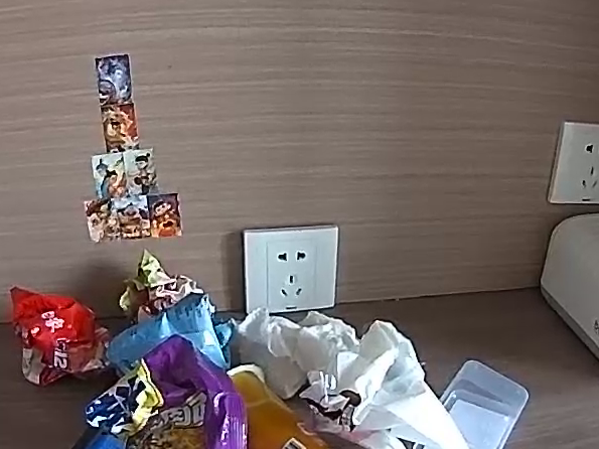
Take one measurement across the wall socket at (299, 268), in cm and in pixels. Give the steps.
True size ≈ 8.7 cm
Edges: (242, 271), (338, 267)
Apparent size = sqrt((338 - 242)^2 + (271 - 267)^2) = 96 px
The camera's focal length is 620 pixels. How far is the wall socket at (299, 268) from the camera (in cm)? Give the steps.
Distance from the camera = focal length * true size / apparent size = 620 * 8.7 / 96 = 56.2 cm
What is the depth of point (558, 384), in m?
0.50
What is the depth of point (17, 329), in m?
0.44
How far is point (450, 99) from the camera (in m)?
0.52
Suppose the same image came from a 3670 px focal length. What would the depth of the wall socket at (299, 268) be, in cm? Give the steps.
Distance from the camera = focal length * true size / apparent size = 3670 * 8.7 / 96 = 332.6 cm
